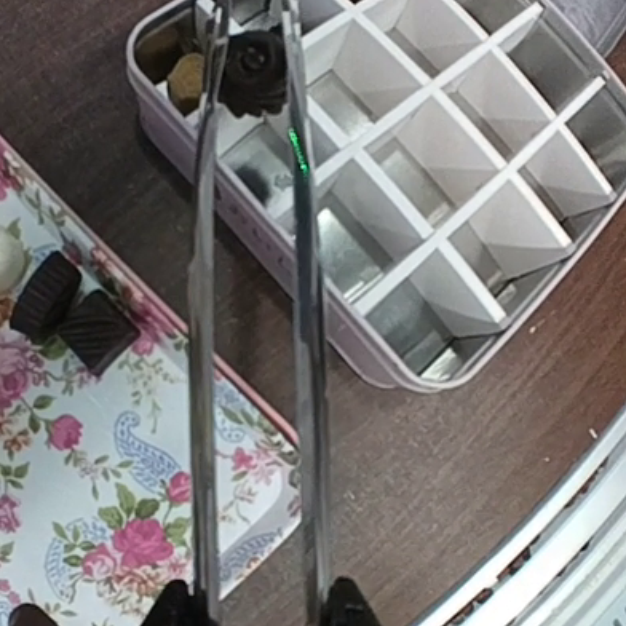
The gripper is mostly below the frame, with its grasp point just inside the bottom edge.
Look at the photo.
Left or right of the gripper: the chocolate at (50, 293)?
left
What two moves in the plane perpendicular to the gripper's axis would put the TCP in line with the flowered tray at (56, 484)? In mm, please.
left: 86 / down: 63
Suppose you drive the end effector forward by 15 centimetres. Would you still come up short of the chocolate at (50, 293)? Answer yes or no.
No
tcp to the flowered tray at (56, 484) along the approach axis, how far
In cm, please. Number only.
10.2
